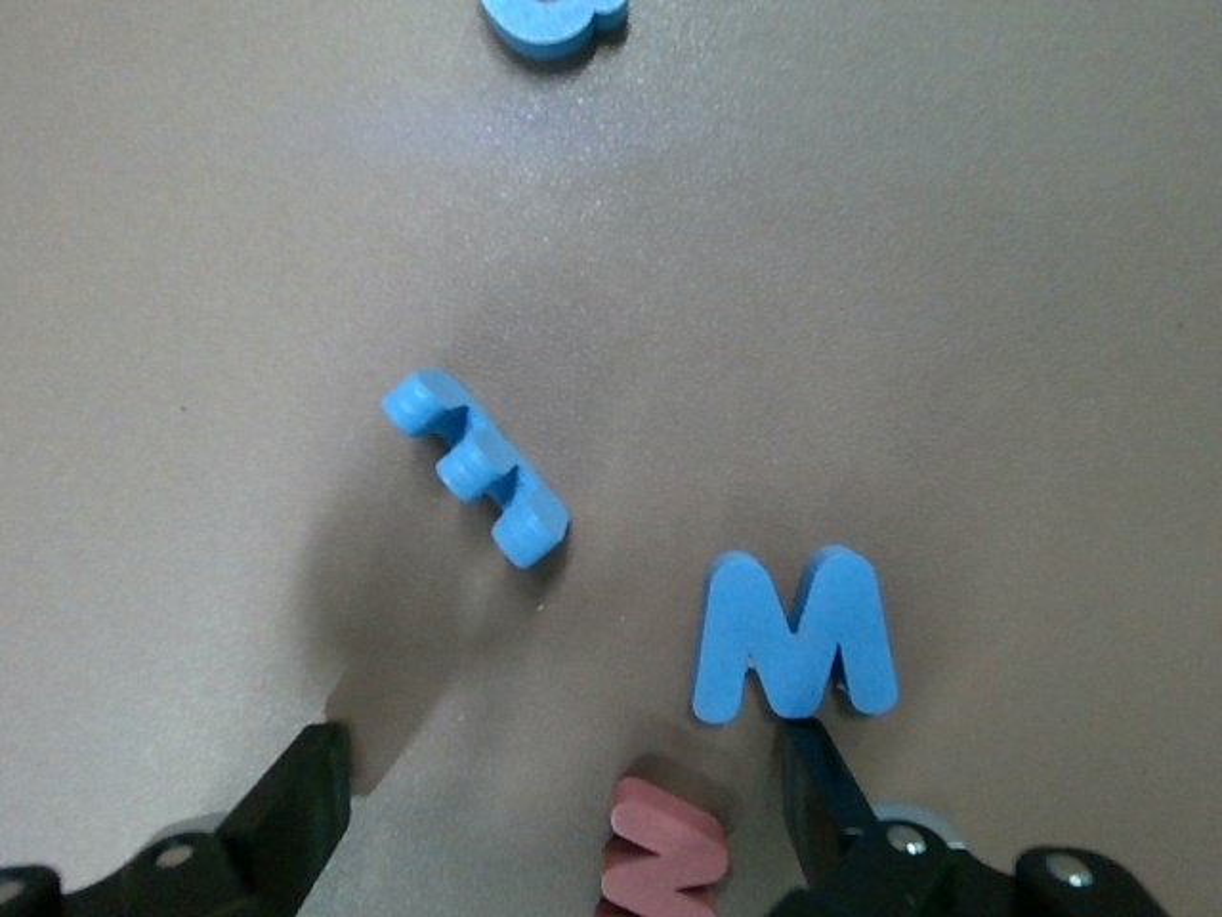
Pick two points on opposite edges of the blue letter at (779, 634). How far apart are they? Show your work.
Real size ≈ 3.4 cm
Opposite edges: (701, 639), (884, 628)
Size in the image = sqrt((884 - 701)^2 + (639 - 628)^2) = 183 px
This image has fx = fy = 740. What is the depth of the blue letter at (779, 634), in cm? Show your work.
Depth = focal length * real size / size in the image = 740 * 3.4 / 183 = 13.7 cm
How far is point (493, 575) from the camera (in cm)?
14.3
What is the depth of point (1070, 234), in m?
0.135
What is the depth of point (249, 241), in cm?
13.6
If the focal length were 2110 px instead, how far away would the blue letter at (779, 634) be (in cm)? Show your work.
Depth = focal length * real size / size in the image = 2110 * 3.4 / 183 = 39.2 cm
